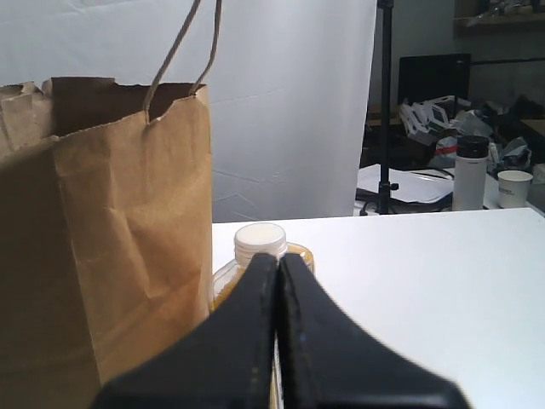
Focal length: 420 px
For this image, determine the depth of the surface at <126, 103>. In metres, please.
0.396 metres
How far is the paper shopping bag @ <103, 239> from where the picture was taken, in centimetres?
23.3 centimetres
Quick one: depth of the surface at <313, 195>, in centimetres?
113.2 centimetres
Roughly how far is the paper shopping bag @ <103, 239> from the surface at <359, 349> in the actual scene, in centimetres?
19.6 centimetres
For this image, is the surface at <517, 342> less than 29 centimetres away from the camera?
No
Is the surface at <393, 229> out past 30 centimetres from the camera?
Yes
